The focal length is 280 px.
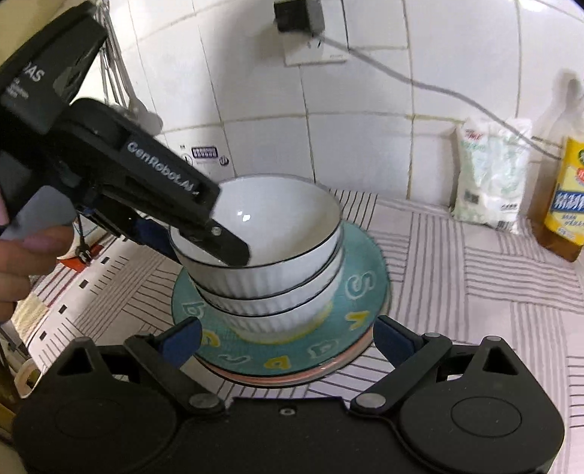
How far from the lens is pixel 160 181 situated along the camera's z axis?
0.381ft

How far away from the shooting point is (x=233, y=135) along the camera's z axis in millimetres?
447

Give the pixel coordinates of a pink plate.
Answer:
(339, 363)

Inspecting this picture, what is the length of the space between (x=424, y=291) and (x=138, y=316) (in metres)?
0.306

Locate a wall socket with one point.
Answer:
[313,35]

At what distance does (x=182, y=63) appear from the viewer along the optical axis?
38.8 cm

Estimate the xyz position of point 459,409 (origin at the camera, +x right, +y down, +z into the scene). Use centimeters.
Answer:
(3.7, 3.7, 4.6)

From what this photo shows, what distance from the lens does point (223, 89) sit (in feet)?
1.312

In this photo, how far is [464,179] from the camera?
312 millimetres

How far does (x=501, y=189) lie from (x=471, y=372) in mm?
314

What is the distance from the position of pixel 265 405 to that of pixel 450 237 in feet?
1.050

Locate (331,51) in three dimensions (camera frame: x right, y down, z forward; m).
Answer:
(0.051, -0.238, 0.311)

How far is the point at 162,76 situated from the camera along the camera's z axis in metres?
0.415

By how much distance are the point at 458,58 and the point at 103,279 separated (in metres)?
0.556

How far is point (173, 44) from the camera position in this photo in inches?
14.47

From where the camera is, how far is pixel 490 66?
23.9 cm

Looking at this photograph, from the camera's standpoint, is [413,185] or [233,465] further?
[413,185]

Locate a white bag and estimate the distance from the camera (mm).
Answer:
(491, 175), 278 mm

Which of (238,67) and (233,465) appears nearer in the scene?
(233,465)

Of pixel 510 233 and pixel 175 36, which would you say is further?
pixel 175 36
